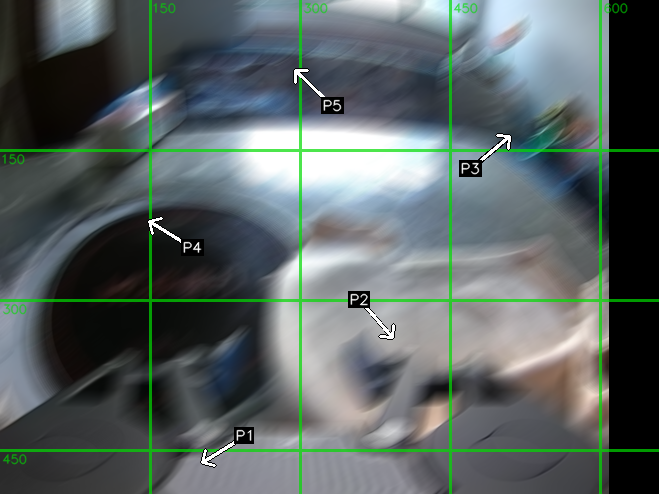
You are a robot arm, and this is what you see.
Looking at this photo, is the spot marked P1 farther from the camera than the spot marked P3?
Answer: No
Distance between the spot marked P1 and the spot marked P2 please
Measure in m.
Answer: Around 0.166 m
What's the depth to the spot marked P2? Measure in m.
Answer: Around 0.195 m
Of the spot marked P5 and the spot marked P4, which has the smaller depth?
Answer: The spot marked P4
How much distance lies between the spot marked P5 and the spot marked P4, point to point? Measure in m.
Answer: Around 1.646 m
